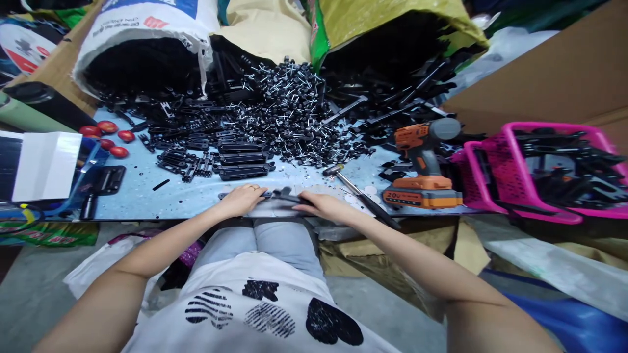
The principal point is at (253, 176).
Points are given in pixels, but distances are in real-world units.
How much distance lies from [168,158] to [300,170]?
0.394m

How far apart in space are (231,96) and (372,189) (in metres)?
0.585

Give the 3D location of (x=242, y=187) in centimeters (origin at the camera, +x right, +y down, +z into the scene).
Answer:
(-2.8, 3.4, 37.9)

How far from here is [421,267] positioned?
24.7 cm

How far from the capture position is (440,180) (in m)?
0.324

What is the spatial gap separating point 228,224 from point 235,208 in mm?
191

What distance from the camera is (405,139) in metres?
0.361

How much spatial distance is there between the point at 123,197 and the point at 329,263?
105.7cm

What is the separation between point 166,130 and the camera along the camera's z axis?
48.9 cm

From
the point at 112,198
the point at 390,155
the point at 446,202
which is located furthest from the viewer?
the point at 390,155

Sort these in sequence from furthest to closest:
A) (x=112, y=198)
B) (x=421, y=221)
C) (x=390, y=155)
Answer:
(x=421, y=221), (x=390, y=155), (x=112, y=198)

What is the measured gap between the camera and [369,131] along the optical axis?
0.482 metres

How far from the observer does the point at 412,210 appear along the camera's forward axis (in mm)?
423

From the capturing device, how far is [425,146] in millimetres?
338

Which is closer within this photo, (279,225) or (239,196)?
(239,196)

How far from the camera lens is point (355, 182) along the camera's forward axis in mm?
450

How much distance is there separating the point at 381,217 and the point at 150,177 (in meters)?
0.641

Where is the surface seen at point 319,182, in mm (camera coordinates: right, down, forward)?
(188, 21, 447)

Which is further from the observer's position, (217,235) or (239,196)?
(217,235)

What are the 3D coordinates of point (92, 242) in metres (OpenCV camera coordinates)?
(-1.006, 0.538, 0.969)

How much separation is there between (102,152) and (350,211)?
2.190ft

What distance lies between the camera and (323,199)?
1.067 ft

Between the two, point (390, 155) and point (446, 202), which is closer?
point (446, 202)
